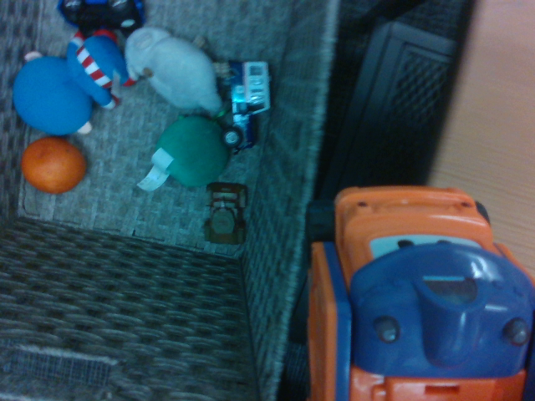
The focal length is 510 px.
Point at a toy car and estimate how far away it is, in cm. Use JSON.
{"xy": [226, 225], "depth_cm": 64.3}
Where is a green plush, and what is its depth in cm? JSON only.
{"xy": [192, 139], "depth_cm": 59.4}
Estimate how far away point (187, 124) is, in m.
0.595
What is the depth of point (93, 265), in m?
0.571
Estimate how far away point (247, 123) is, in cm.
60.2
